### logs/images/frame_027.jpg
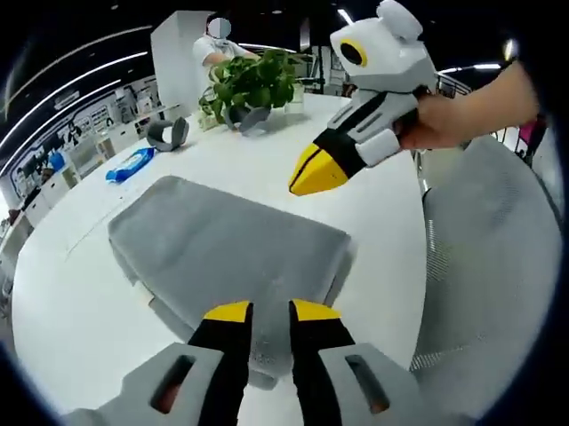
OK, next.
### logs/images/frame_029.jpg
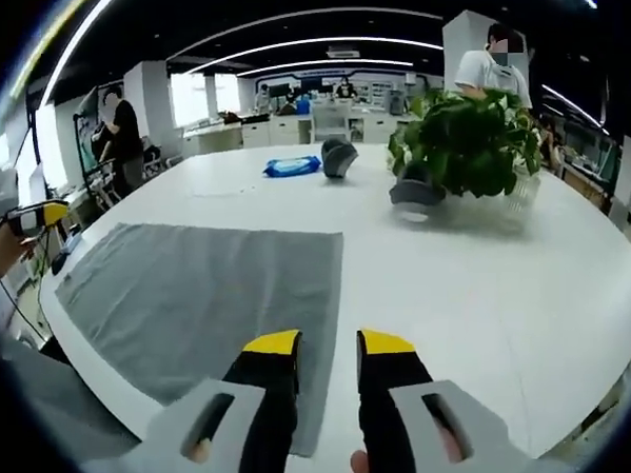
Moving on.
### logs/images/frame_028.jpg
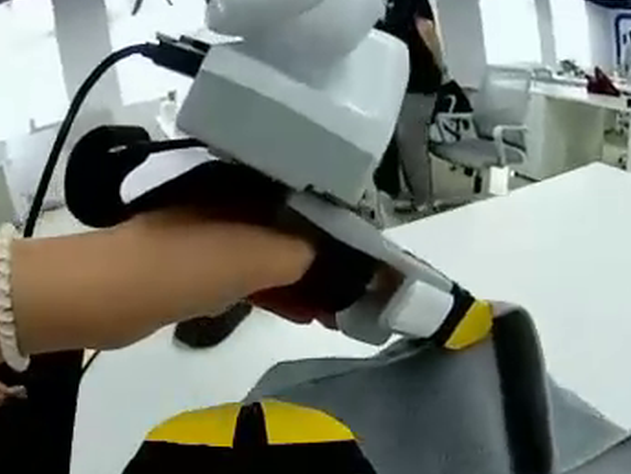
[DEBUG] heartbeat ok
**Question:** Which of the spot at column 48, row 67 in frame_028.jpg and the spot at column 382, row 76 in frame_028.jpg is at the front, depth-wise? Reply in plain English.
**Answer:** The spot at column 382, row 76 in frame_028.jpg sits closer.

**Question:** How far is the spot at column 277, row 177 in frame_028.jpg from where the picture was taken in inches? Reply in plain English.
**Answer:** The depth is 4.6 inches.

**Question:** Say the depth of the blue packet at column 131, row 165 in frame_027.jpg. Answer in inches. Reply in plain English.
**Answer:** Roughly 16.9 inches.

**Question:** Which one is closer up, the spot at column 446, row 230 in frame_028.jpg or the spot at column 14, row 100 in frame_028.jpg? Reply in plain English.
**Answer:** The spot at column 446, row 230 in frame_028.jpg, I think.

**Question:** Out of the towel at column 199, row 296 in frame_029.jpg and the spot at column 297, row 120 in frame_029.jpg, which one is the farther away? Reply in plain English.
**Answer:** The spot at column 297, row 120 in frame_029.jpg sits farther back.

